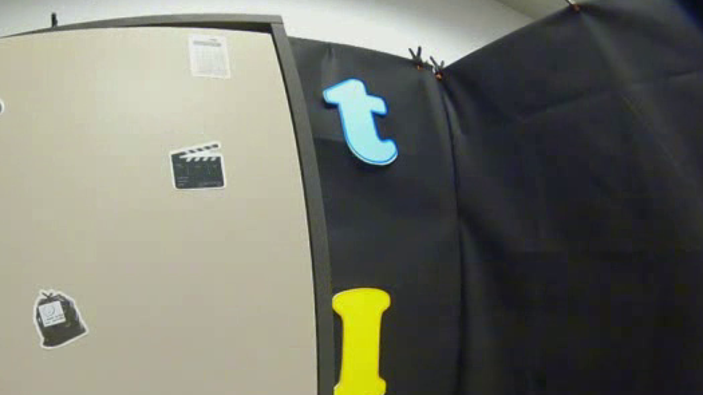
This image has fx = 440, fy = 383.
Input: The surface at x=40, y=16 is how far from the surface at x=427, y=177? (Unit: inches) Roughly is fine.
Output: 40
Input: The surface at x=343, y=368 is how far from the surface at x=130, y=300? (Unit: inches) Roughly is fine.
Output: 28
Input: The surface at x=119, y=259 is how far from the surface at x=257, y=206? (Unit: inches) Roughly is fine.
Output: 5
Input: Find the depth of the surface at x=119, y=259. (Unit: inches) Roughly is fine.
Output: 11
Input: What's the range from the camera to the surface at x=427, y=177? (Unit: inches) Roughly is fine.
Output: 43
Input: distance from camera to the surface at x=40, y=16? (Unit: inches) Roughly is fine.
Output: 32
Input: What depth would a depth sensor at the camera report for the surface at x=35, y=212? (Unit: inches) Roughly is fine.
Output: 10
